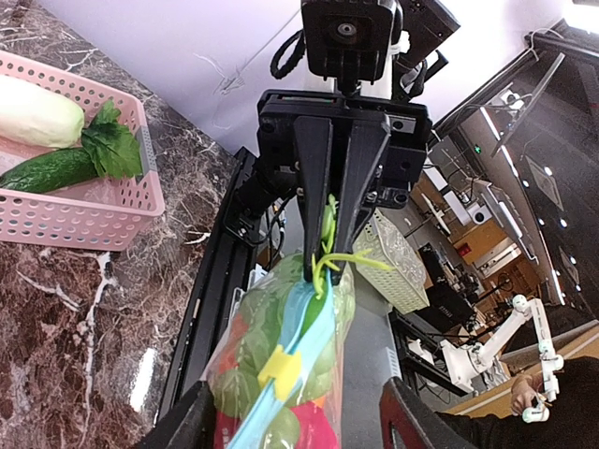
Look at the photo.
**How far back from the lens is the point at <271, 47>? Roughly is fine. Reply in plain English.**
I'd say 61 centimeters.

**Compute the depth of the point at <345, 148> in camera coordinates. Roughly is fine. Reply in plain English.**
Maybe 17 centimeters.

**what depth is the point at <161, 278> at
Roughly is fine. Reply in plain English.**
Roughly 36 centimeters from the viewpoint.

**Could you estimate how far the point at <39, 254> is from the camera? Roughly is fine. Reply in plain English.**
The point at <39, 254> sits about 25 centimeters away.

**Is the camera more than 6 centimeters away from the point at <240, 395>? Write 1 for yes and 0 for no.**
1

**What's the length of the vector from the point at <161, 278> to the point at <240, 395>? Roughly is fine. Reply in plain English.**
It's about 30 centimeters.

